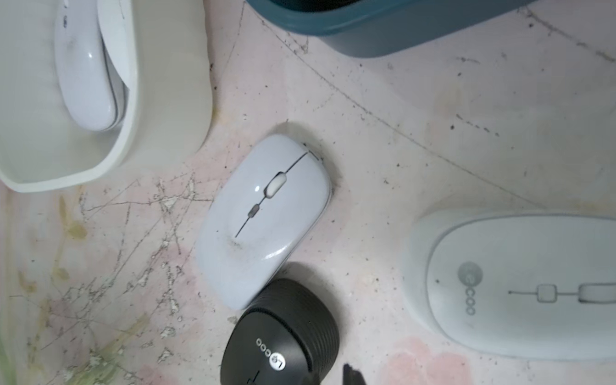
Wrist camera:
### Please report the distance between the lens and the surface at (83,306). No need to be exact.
Around 30 cm.

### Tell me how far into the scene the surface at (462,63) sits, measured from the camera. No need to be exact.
Around 15 cm.

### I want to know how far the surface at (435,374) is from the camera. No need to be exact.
Around 15 cm.

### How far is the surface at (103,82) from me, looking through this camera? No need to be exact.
Around 24 cm.

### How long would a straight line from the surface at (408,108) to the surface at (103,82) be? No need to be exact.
Around 22 cm.

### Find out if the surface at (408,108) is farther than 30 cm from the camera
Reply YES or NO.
NO.

